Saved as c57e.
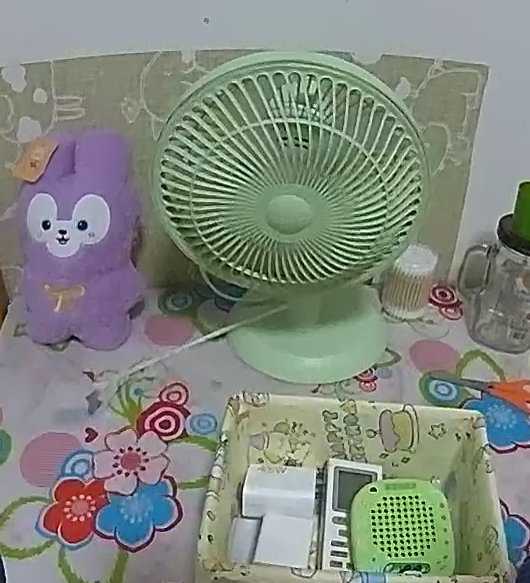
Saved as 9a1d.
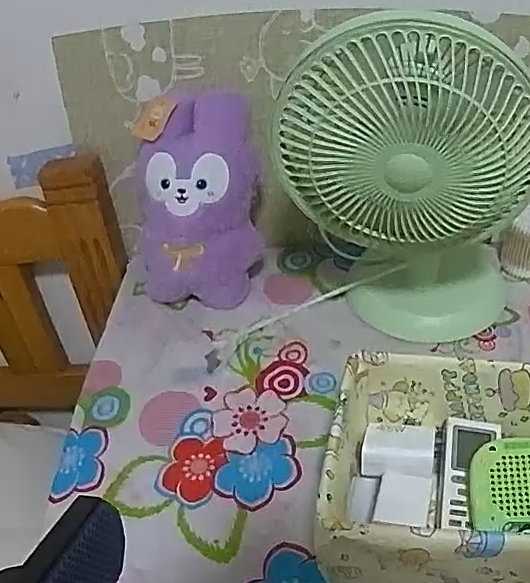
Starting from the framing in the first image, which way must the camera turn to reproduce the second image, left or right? left
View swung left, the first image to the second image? yes
